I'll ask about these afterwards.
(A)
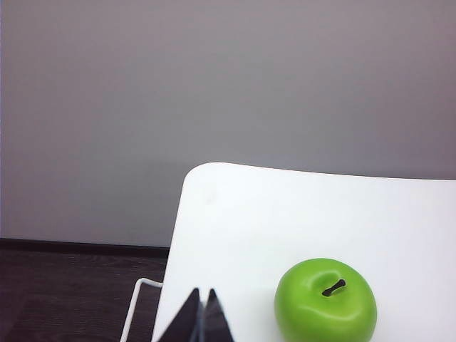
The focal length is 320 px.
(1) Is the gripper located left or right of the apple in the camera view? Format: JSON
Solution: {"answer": "left"}
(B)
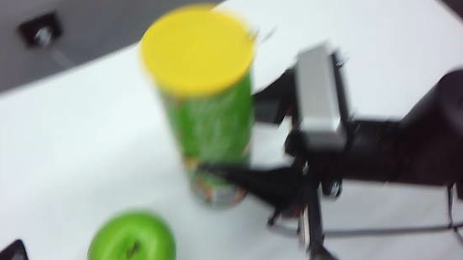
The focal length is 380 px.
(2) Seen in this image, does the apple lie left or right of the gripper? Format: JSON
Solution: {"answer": "left"}
